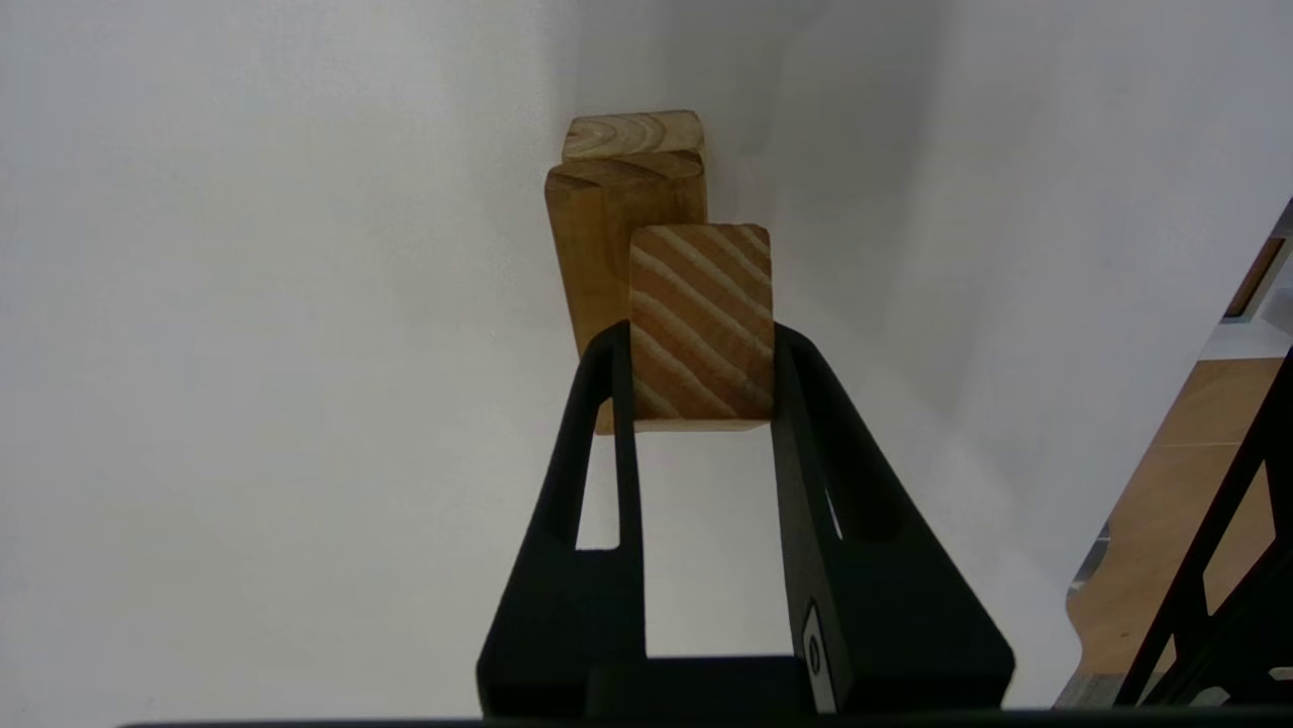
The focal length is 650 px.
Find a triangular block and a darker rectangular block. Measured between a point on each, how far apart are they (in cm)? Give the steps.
Triangular block: at (701, 304), depth: about 10.9 cm
Darker rectangular block: at (591, 233), depth: about 11.5 cm
Difference in the image plane: about 2.3 cm
Depth difference = 11.5 - 10.9 = 0.6 cm
Distance = sqrt(difference in the image plane^2 + depth difference^2) = sqrt(2.3^2 + 0.6^2) = 2.4 cm
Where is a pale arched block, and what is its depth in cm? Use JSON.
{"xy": [634, 134], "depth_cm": 13.3}
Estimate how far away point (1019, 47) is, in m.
0.143
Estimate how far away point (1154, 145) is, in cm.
15.6
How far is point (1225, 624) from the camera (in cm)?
29.2
